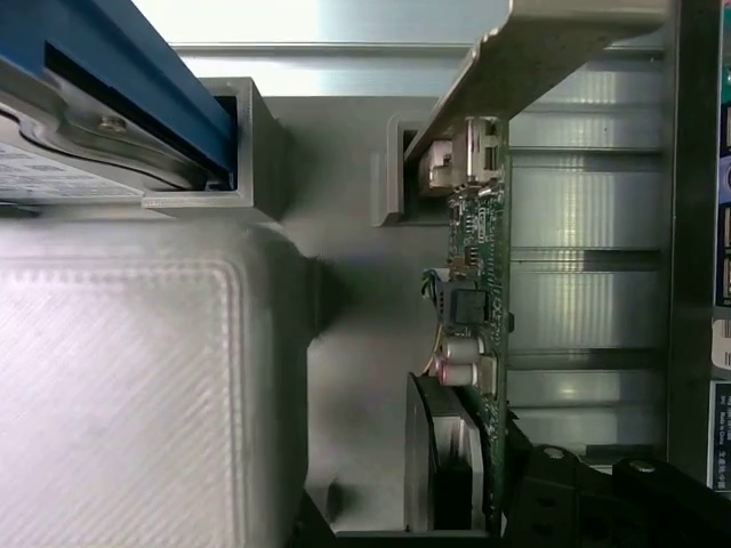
* **range to the point at <46, 111>:** 7 cm
* **front-most of the point at <30, 93>, the point at <339, 230>:** the point at <30, 93>
* **spatial distance the point at <432, 22> to the green board at pixel <493, 285>:** 13 cm
* **small capacitors pixel:** <463, 348>
